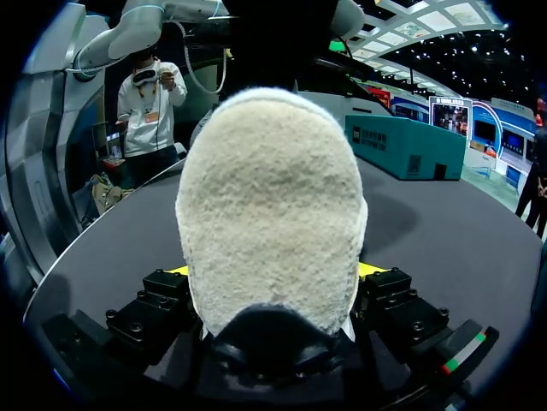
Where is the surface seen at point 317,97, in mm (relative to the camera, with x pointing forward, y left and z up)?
(2239, -564, 1408)

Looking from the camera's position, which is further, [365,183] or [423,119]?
[423,119]

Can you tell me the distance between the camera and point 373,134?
43.3cm

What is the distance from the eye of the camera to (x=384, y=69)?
12.895ft

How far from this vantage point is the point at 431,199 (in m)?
0.25

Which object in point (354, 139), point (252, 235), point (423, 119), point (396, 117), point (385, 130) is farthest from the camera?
point (423, 119)

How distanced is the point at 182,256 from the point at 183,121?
2725 mm

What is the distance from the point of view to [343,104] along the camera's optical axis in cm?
228.9

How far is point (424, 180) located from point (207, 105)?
264.5cm

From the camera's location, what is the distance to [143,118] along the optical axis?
2.689ft

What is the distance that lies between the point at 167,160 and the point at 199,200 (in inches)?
46.95

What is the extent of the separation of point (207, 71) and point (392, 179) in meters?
2.83

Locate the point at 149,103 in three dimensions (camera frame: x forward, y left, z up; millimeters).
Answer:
(804, 798, 584)

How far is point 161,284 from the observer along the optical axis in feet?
0.20

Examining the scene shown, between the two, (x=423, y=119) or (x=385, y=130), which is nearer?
(x=385, y=130)

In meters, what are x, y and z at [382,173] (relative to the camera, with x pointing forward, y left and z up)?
(0.385, -0.255, 0.058)

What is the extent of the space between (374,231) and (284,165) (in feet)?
0.59

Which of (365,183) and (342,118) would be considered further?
(342,118)

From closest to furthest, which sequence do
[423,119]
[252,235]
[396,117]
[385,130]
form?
[252,235] < [396,117] < [385,130] < [423,119]

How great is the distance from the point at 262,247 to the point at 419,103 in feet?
21.22

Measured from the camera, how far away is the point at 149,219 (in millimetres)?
220

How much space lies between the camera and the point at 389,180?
13.43 inches

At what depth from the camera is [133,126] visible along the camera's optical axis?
0.80 metres
